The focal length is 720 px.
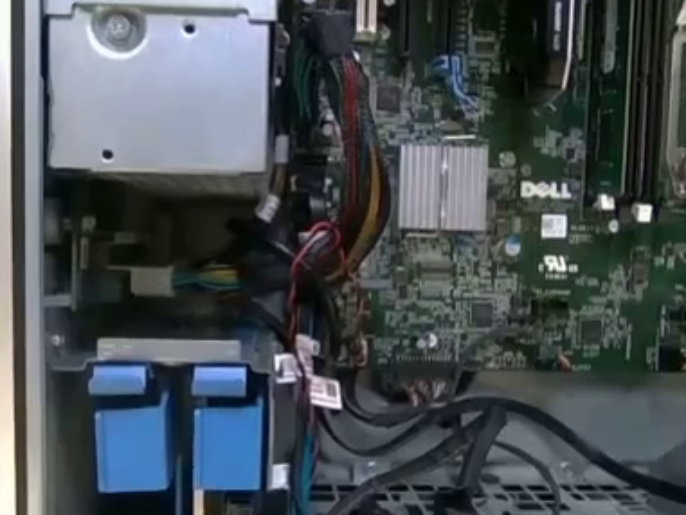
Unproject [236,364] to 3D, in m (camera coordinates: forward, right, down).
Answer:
(0.216, -0.033, 0.033)

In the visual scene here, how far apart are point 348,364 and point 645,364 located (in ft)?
0.517

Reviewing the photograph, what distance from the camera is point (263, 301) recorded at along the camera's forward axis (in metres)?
0.301

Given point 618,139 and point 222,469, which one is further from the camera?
point 618,139

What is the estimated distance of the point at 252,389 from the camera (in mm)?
221

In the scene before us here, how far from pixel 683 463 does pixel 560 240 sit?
0.120 m

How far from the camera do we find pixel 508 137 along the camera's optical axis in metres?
0.364

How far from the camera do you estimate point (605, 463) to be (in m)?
0.362

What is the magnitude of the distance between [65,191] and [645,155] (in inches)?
11.09

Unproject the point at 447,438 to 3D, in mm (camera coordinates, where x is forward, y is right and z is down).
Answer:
(367, 54, 94)

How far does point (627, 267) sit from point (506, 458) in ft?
0.388

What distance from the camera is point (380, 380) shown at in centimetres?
36.4

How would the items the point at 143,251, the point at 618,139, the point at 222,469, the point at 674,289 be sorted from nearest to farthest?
1. the point at 222,469
2. the point at 143,251
3. the point at 618,139
4. the point at 674,289

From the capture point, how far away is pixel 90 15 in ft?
0.652

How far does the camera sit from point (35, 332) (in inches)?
7.80

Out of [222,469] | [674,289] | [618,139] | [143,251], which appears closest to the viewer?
[222,469]

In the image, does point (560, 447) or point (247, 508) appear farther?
point (560, 447)

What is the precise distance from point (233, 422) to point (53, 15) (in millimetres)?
128

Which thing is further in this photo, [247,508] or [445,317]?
[445,317]

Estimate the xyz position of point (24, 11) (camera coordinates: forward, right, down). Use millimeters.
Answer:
(194, -87, -67)

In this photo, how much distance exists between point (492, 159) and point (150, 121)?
0.206m

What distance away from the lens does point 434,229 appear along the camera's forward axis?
35.6 cm

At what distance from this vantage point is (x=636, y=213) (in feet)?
1.171
